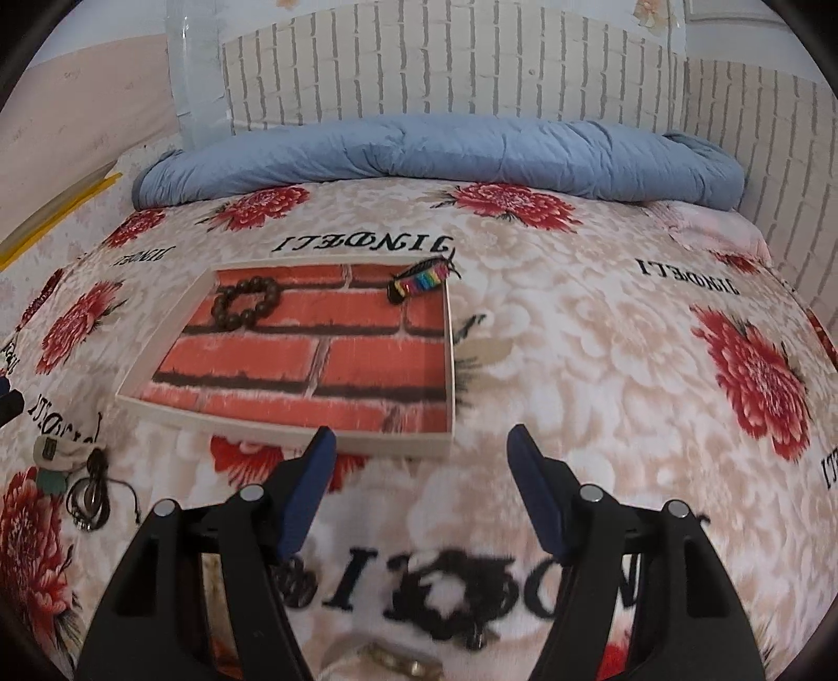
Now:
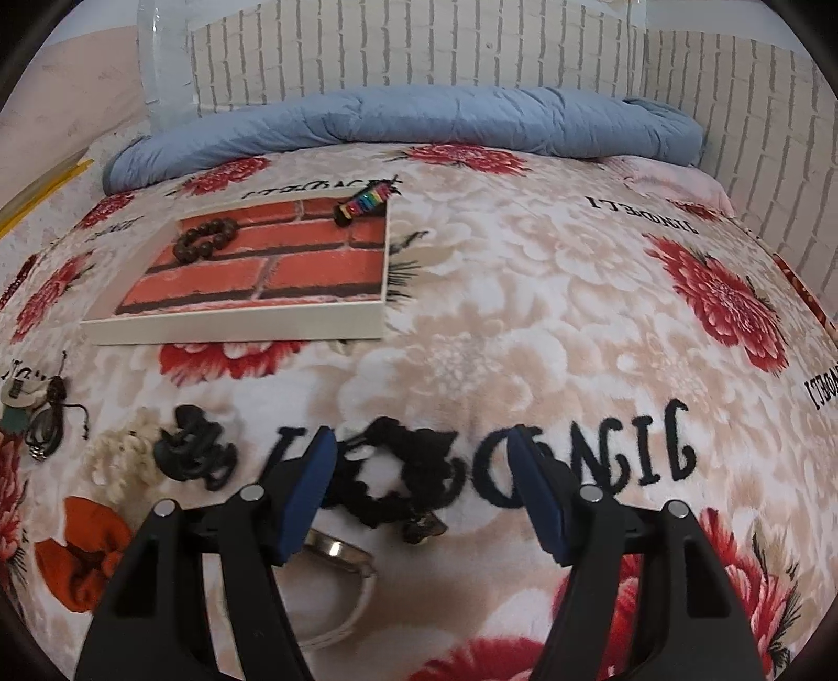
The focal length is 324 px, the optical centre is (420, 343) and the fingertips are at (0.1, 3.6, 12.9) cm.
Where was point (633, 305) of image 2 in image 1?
[679, 409]
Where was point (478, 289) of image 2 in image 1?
[539, 401]
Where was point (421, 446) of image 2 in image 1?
[482, 569]
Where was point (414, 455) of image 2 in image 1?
[475, 576]
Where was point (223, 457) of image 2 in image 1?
[295, 573]
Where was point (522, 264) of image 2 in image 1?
[580, 364]
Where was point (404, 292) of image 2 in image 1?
[466, 400]
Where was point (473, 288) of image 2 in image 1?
[534, 400]
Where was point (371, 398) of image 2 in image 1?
[438, 525]
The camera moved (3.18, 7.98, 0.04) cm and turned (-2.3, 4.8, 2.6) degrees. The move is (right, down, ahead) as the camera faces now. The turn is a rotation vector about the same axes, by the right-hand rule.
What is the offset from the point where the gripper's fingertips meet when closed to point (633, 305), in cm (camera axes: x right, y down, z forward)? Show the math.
Match in image 1: (679, 409)
Lens distortion: too large to triangulate
Depth by eye ≈ 26.1 cm
Right of the camera ≈ 20.6 cm
Down from the camera ≈ -3.7 cm
Offset = (right, down, depth) − fingertips = (20.6, -3.7, 26.1) − (0.1, 3.6, 12.9) = (20.5, -7.3, 13.2) cm
Would the fingertips close on that exact spot? no
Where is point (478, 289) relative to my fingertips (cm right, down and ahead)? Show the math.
Match in image 1: (539, 401)
Lens distortion: small
Corrected for the turn = (539, 401) rotated by (2.3, -4.8, -2.6) degrees = (511, 382)
Disparity in y = 382 − 289 = 93 px
Pixels from centre = 382 − 343 = 39 px
Depth = (focal length × move down − pixels from centre × move ahead) ÷ disparity = (324 × 7.98 − 39 × 0.04) ÷ 93 = (2585.52 − 1.56) ÷ 93 = 2583.96 ÷ 93 = 27.8 cm
Right of the camera ≈ 5.1 cm
Down from the camera ≈ -4.8 cm
Offset = (right, down, depth) − fingertips = (5.1, -4.8, 27.8) − (0.1, 3.6, 12.9) = (5.0, -8.4, 14.9) cm
Would the fingertips close on that exact spot? no
